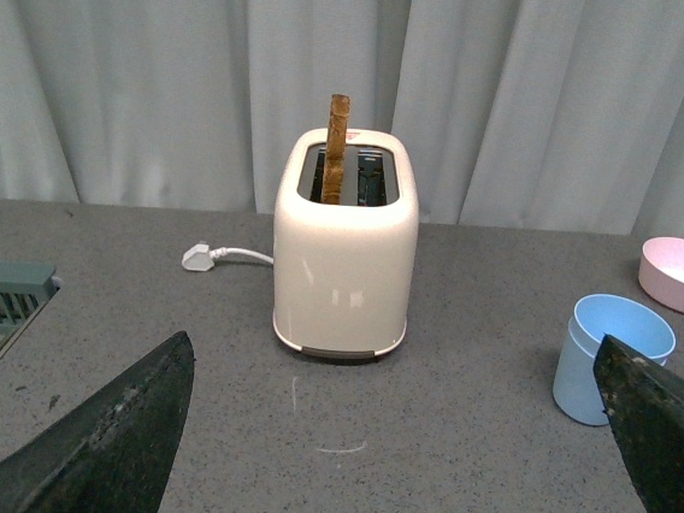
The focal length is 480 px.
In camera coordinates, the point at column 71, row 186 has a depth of 715 mm.
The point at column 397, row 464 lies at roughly 384 mm from the camera.
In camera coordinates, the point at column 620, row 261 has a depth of 659 mm.
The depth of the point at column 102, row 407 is 74 mm.
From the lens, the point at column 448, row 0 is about 558 mm away.
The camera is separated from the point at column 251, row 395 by 434 mm.
